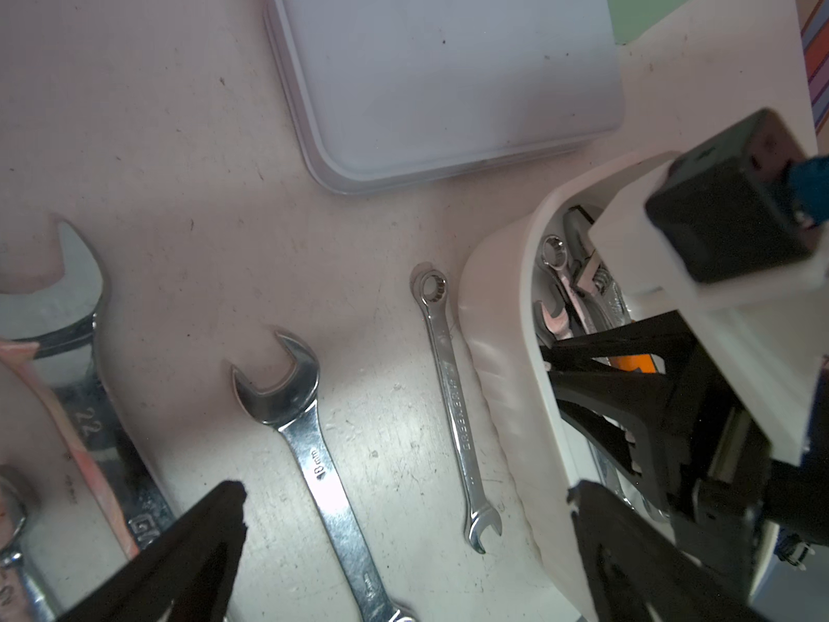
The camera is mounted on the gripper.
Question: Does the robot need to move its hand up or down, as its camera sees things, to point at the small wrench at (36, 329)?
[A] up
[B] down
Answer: [A]

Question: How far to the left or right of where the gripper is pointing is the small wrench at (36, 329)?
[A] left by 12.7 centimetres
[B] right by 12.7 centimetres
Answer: [A]

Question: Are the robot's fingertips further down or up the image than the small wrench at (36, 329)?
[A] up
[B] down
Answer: [B]

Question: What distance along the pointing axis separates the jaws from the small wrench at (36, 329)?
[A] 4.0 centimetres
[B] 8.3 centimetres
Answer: [A]

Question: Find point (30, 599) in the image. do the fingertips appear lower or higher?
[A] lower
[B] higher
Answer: [B]

